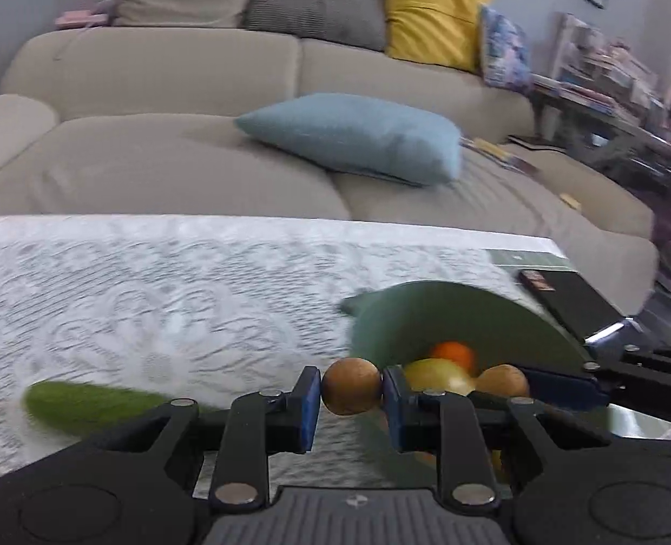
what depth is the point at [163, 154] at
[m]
0.681 m

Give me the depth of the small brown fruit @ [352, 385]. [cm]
14.3 cm

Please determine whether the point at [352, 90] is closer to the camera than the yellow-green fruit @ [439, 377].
no

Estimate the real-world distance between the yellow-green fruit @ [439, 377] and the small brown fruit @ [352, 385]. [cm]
13.4 cm

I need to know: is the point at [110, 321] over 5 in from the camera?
yes

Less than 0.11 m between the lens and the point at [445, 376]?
no

